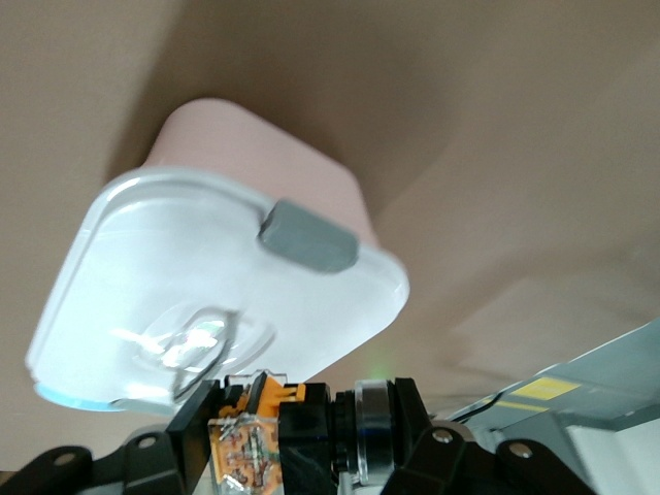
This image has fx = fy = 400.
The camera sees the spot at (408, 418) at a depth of 12.4 centimeters.
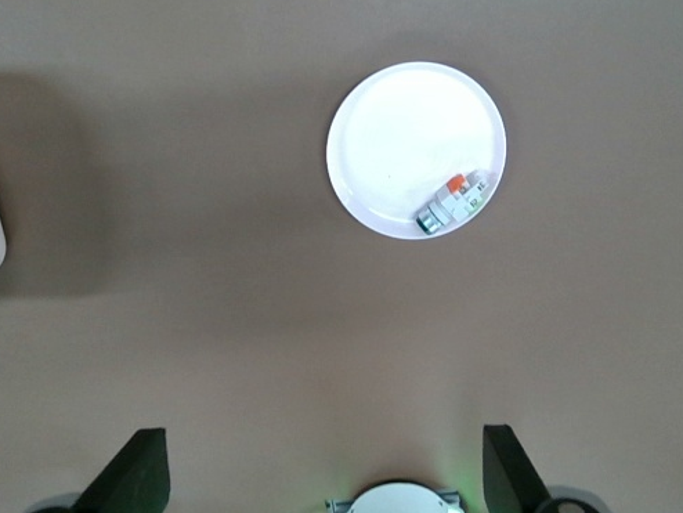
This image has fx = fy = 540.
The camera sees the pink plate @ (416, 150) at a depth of 55.9 centimeters.
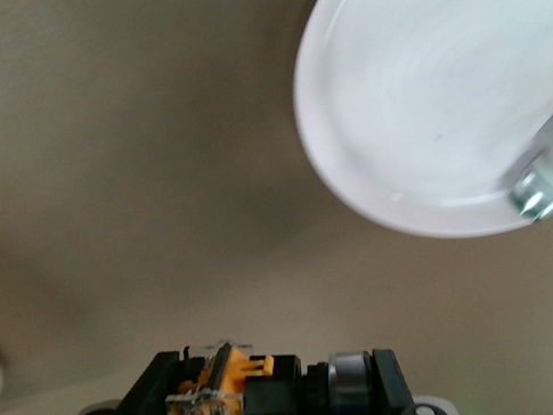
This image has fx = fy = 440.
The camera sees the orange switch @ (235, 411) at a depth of 13.6 centimeters.
